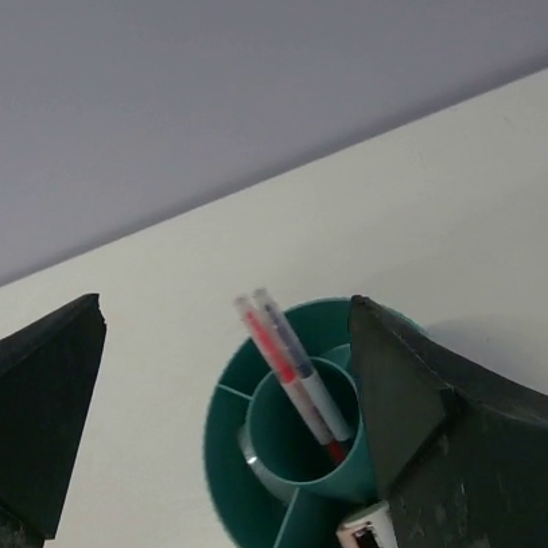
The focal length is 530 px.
The gripper's remaining advance to be level with the pink pen seen at (274, 344) is 0.049 m.
The grey pen seen at (307, 380) is positioned to the gripper's right.
Measured along the approach axis, the fingertips are short of the grey pen seen at (307, 380) by 0.037 m.
Relative to the end effector, the pink pen seen at (274, 344) falls on the right.
